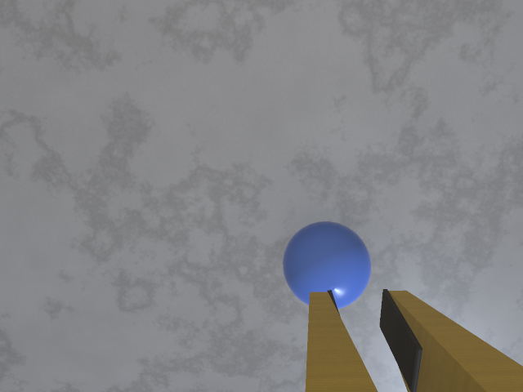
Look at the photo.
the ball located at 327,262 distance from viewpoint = 6.4 in
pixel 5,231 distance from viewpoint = 8.2 in
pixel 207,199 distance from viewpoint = 7.8 in
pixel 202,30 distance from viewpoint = 6.9 in
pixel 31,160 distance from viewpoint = 7.7 in
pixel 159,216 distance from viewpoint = 8.0 in
